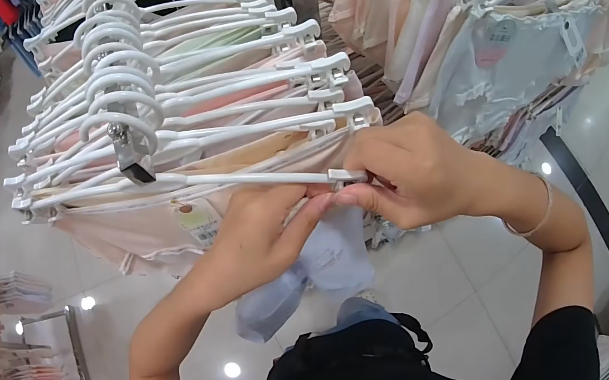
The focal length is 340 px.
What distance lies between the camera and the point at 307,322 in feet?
3.991

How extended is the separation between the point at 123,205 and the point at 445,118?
0.368 metres

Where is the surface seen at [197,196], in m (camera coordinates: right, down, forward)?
(-0.081, 0.006, 0.251)

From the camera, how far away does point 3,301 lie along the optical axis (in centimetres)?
83.7

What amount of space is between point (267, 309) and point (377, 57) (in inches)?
14.18

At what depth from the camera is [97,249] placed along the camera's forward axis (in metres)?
0.302

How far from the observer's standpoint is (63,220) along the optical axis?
241 millimetres

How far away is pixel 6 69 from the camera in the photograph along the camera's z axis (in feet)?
5.686

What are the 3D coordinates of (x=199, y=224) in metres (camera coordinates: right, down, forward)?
(-0.088, 0.030, 0.279)

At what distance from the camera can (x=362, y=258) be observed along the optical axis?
0.310 meters

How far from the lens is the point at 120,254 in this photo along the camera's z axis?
0.324m

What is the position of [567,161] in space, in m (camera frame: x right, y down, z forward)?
(1.317, -0.084, 1.314)

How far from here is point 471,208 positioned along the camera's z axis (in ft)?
0.680

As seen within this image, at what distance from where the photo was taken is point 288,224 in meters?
0.226
